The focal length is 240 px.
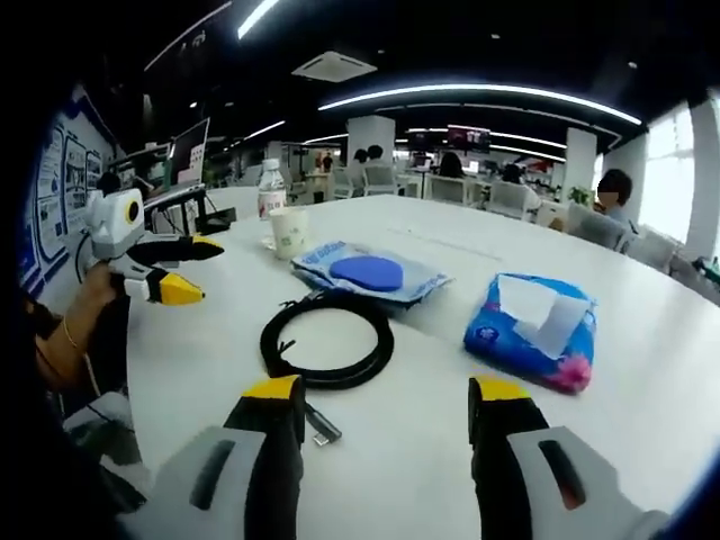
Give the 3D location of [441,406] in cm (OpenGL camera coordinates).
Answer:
(5.0, -10.1, -15.4)

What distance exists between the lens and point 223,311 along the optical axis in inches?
10.01

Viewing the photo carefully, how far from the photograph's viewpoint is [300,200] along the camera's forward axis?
4255 millimetres

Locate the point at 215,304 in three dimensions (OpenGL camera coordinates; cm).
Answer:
(-21.8, -4.2, -26.5)

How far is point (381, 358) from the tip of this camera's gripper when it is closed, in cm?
6.7

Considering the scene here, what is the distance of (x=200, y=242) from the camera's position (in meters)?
0.231

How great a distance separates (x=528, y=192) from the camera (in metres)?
2.196

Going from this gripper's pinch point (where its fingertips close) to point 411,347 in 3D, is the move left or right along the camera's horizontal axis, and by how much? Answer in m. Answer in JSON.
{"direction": "right", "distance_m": 0.022}

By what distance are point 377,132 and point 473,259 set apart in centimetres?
526.0

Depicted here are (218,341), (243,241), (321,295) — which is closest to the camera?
(218,341)

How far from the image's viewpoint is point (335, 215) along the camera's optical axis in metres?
0.761

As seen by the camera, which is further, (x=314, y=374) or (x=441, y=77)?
(x=441, y=77)

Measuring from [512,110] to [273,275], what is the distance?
5711mm

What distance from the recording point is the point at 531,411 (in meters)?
0.066

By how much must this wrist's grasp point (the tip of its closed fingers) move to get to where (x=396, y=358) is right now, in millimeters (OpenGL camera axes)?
(7, -22, -76)

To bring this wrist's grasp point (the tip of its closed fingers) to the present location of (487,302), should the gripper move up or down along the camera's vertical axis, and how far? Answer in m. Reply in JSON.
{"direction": "up", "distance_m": 0.028}

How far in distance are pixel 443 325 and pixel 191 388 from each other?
0.263 meters

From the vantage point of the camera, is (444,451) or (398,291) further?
(398,291)

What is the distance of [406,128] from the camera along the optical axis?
4.729 meters

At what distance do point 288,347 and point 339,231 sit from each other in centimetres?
41.0

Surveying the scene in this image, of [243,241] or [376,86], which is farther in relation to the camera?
[376,86]

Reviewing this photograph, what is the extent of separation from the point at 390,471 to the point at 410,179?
11.744ft

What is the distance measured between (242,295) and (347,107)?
18.066ft

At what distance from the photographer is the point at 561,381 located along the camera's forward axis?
5.68 inches

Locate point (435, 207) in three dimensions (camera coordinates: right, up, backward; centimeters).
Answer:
(25.6, 28.0, -96.3)

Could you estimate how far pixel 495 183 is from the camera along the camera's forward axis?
243.0 centimetres

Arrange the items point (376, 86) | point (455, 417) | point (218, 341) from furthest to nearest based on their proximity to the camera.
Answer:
point (376, 86)
point (218, 341)
point (455, 417)
